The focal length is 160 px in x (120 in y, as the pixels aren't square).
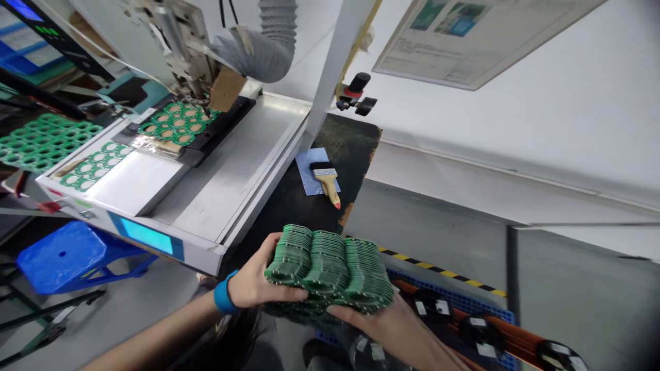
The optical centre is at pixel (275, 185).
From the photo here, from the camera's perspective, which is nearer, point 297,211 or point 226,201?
point 226,201

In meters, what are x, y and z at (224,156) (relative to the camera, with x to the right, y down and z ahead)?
(-0.120, -0.089, 0.379)

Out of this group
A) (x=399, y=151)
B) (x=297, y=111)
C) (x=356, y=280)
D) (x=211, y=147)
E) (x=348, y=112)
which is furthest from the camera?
(x=348, y=112)

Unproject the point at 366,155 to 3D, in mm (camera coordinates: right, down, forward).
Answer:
(302, -128, 535)

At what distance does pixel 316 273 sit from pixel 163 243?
32.2 cm

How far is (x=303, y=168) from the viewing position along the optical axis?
20.22 inches

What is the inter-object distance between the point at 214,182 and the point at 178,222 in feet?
0.406

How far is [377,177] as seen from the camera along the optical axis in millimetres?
1015

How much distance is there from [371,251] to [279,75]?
421mm

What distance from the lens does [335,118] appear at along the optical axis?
60.6 centimetres

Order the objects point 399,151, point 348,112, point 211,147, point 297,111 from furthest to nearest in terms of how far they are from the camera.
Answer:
point 348,112 > point 399,151 > point 297,111 > point 211,147

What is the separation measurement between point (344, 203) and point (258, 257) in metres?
0.340

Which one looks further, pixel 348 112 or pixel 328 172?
pixel 348 112

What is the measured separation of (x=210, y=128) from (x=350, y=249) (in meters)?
0.360

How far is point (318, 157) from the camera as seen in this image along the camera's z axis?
530mm

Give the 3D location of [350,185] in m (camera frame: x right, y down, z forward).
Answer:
(0.226, 0.005, 0.485)

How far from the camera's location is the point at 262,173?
355 mm

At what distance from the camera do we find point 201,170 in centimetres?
36.2

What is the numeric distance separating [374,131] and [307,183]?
36.5 cm

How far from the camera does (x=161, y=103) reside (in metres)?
0.350

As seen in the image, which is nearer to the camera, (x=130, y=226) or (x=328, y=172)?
(x=130, y=226)

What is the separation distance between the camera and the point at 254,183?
345 mm

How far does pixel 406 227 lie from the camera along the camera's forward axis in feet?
4.595
